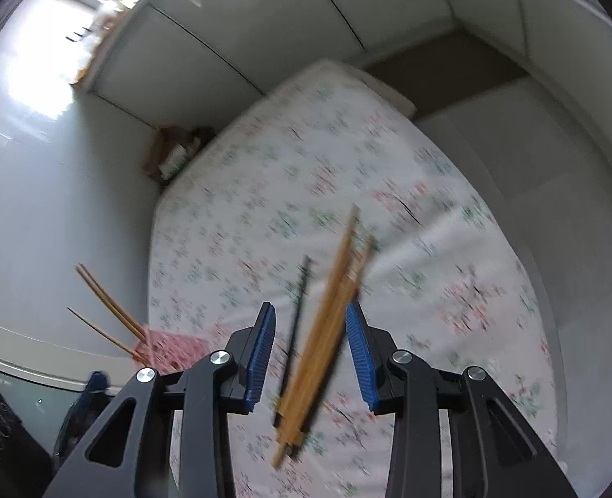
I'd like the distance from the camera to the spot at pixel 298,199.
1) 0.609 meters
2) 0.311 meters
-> 2
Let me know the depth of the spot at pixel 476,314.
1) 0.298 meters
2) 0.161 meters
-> 2
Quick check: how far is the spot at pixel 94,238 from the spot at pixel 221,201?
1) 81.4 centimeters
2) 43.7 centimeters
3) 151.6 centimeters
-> 2
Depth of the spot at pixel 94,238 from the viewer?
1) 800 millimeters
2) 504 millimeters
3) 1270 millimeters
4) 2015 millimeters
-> 2
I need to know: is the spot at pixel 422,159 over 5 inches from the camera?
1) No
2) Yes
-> 2
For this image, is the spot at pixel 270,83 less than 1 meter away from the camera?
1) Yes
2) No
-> 1
